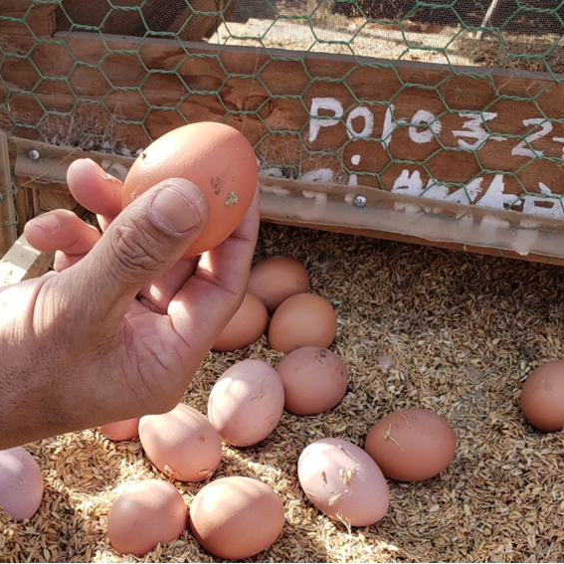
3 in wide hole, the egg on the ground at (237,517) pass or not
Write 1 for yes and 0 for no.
1
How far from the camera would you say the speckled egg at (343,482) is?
22.8 in
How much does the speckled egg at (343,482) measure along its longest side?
2.2 in
